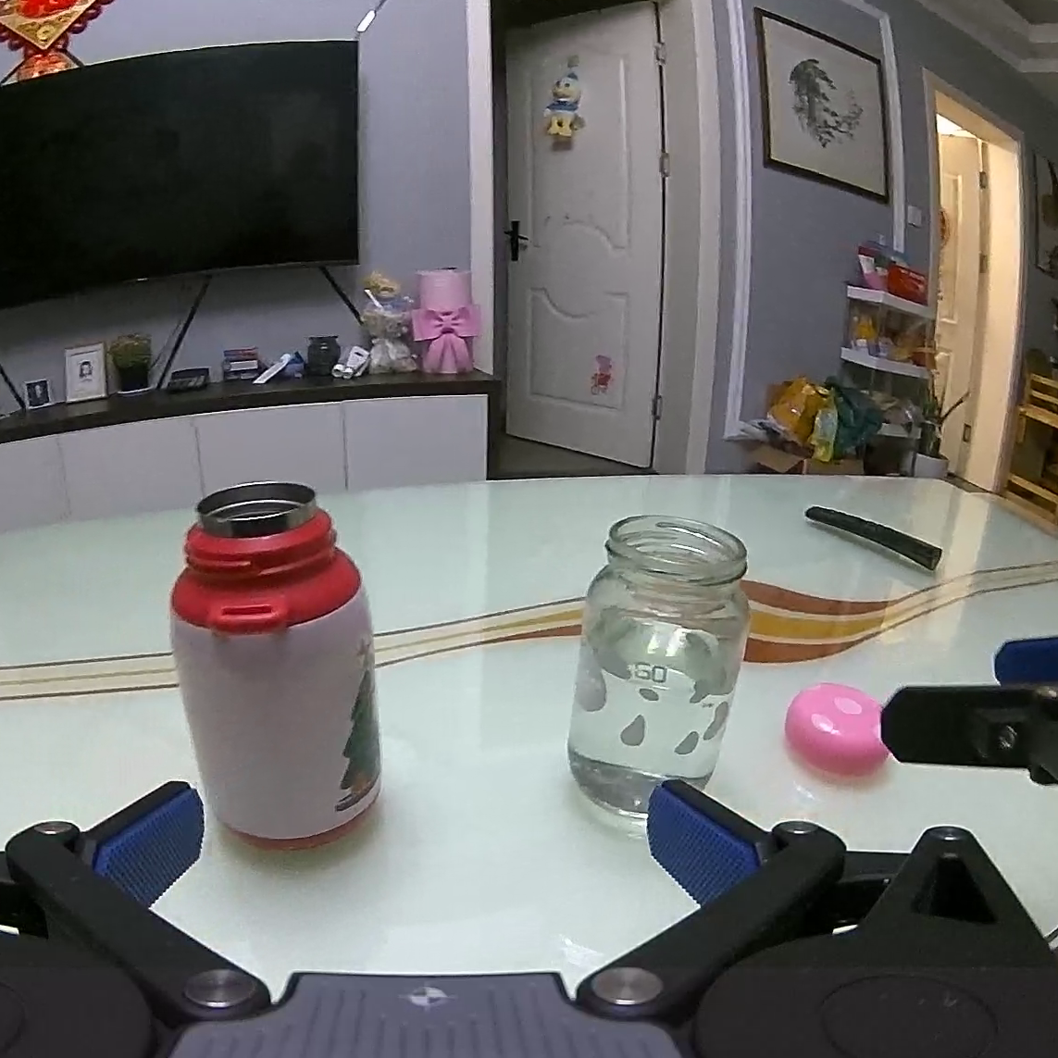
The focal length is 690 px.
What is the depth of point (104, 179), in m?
1.445
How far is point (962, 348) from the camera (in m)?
2.413
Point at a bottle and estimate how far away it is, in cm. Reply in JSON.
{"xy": [277, 668], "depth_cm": 22.3}
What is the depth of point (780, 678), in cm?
38.9
